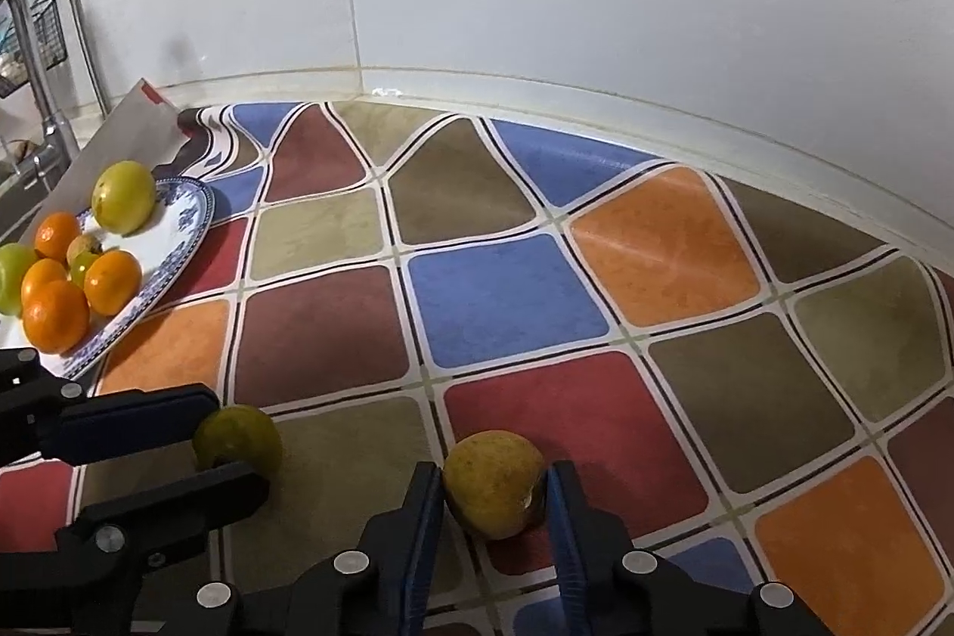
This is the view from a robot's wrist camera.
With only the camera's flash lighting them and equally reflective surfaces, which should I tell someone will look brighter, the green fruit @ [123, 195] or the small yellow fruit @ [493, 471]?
the small yellow fruit

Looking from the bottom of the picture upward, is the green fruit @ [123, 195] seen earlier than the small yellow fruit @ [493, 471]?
no

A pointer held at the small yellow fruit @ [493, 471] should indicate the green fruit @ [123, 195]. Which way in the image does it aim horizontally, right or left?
left

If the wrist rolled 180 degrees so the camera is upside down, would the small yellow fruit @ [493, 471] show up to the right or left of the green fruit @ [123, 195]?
left

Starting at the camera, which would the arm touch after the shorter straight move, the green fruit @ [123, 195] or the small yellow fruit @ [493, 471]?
the small yellow fruit

